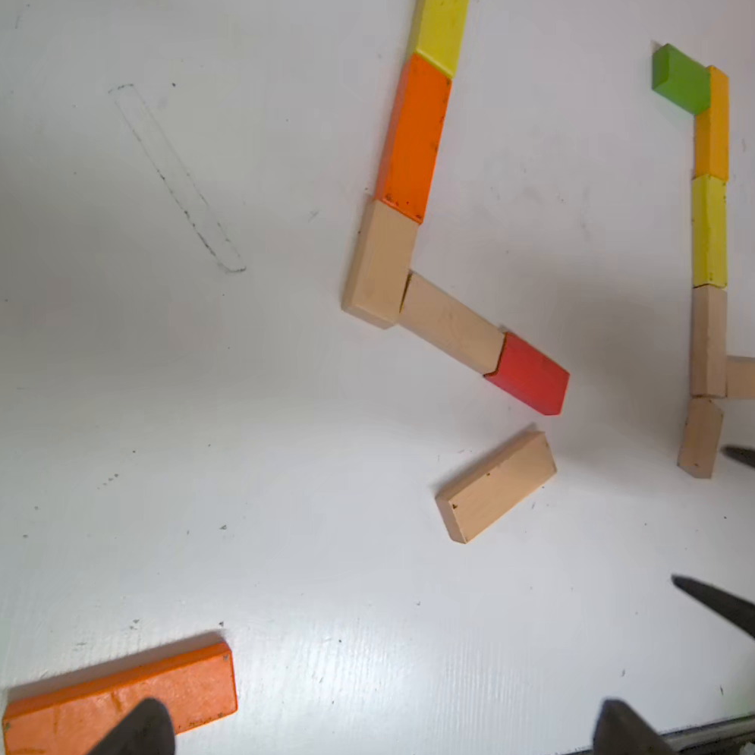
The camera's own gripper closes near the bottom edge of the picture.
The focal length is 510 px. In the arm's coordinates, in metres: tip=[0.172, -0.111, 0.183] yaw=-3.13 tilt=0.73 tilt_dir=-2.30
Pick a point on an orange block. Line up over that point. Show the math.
Orange block: at (55, 724)
Spot straight below the gripper: (197, 568)
Error right in the image ≈ -0.056 m
Error up in the image ≈ -0.050 m
Image right, in the arm's axes = (cos(yaw), sin(yaw)) = (cos(-3.13), sin(-3.13)) = (-1.000, -0.012)
Image up, in the arm's axes = (-sin(yaw), cos(yaw)) = (0.012, -1.000)
Move = error right × image right + error up × image up = -0.056 × (-1.000, -0.012) + (-0.050) × (0.012, -1.000) = (0.055, 0.051) m
New position = tip + move = (0.172, -0.111) + (0.055, 0.051) = (0.227, -0.060) m
Distance to move = √(0.055² + 0.051²) = 0.075 m
Already lined up (within 0.02 m)? 0.075 ≥ 0.02, so no
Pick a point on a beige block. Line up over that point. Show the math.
Beige block: at (440, 319)
Spot straight below the gripper: (197, 568)
Error right in the image ≈ 0.131 m
Error up in the image ≈ 0.125 m
Image right, in the arm's axes = (cos(yaw), sin(yaw)) = (cos(-3.13), sin(-3.13)) = (-1.000, -0.012)
Image up, in the arm's axes = (-sin(yaw), cos(yaw)) = (0.012, -1.000)
Move = error right × image right + error up × image up = 0.131 × (-1.000, -0.012) + 0.125 × (0.012, -1.000) = (-0.130, -0.127) m
New position = tip + move = (0.172, -0.111) + (-0.130, -0.127) = (0.042, -0.238) m
Distance to move = √((-0.130)² + (-0.127)²) = 0.182 m
Already lined up (within 0.02 m)? 0.182 ≥ 0.02, so no
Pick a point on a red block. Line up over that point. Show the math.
Red block: at (531, 376)
Spot straight below the gripper: (197, 568)
Error right in the image ≈ 0.201 m
Error up in the image ≈ 0.098 m
Image right, in the arm's axes = (cos(yaw), sin(yaw)) = (cos(-3.13), sin(-3.13)) = (-1.000, -0.012)
Image up, in the arm's axes = (-sin(yaw), cos(yaw)) = (0.012, -1.000)
Move = error right × image right + error up × image up = 0.201 × (-1.000, -0.012) + 0.098 × (0.012, -1.000) = (-0.200, -0.100) m
New position = tip + move = (0.172, -0.111) + (-0.200, -0.100) = (-0.028, -0.211) m
Distance to move = √((-0.200)² + (-0.100)²) = 0.224 m
Already lined up (within 0.02 m)? 0.224 ≥ 0.02, so no
